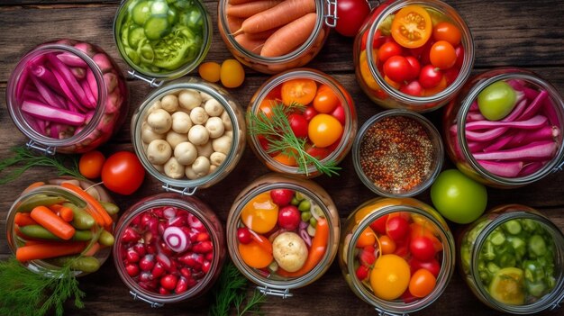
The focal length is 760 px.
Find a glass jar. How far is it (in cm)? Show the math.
Position in the image: (282, 230)
Endpoints: (277, 295), (288, 176)
Size in pixels = √((288 - 277)² + (295 - 176)²) = 120 px
Actual size ≈ 10.9 cm
Distance = focal length · actual size / size in pixels = 760 · 10.9 / 120 = 69.0 cm
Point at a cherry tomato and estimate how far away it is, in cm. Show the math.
Position in the image: (122, 173)
Endpoints: (122, 194), (123, 151)
Size in pixels = √((123 - 122)² + (194 - 151)²) = 43 px
Actual size ≈ 4.0 cm
Distance = focal length · actual size / size in pixels = 760 · 4.0 / 43 = 70.7 cm
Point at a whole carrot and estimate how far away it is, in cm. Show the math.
Position in the image: (289, 36)
Endpoints: (260, 55), (316, 17)
Size in pixels = √((316 - 260)² + (55 - 17)²) = 68 px
Actual size ≈ 6.0 cm
Distance = focal length · actual size / size in pixels = 760 · 6.0 / 68 = 67.1 cm
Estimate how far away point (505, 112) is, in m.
0.68
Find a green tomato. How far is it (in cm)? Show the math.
Position in the image: (459, 196)
Endpoints: (435, 181), (482, 212)
Size in pixels = √((482 - 435)² + (212 - 181)²) = 56 px
Actual size ≈ 5.2 cm
Distance = focal length · actual size / size in pixels = 760 · 5.2 / 56 = 70.6 cm
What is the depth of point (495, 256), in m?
0.69
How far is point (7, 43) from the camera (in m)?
0.75
